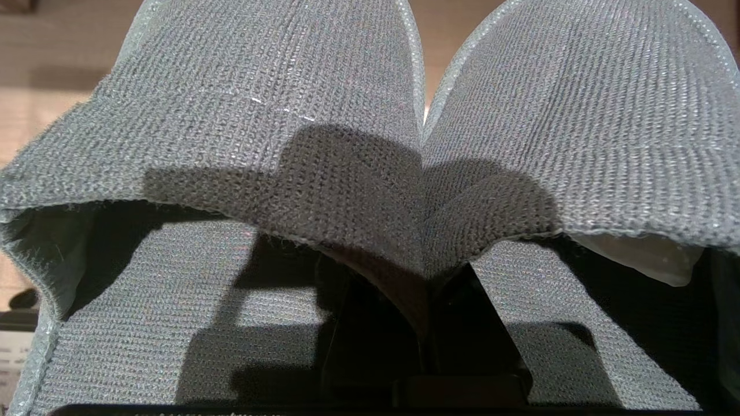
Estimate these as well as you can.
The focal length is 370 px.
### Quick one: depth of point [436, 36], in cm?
59.7 cm.

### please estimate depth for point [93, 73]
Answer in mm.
602 mm.

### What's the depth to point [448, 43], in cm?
59.4 cm.

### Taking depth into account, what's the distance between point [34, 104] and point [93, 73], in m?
0.107 m.

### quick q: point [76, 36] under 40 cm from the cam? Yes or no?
No.

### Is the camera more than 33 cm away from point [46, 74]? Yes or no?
Yes.

